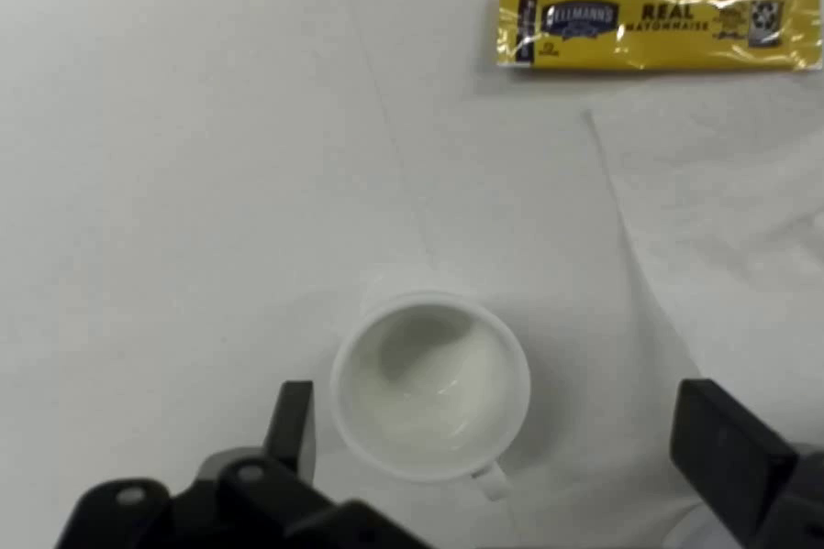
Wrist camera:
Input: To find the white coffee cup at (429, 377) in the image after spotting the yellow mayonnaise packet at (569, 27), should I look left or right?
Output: left
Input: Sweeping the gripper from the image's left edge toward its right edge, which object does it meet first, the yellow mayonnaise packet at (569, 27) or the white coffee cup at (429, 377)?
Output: the white coffee cup
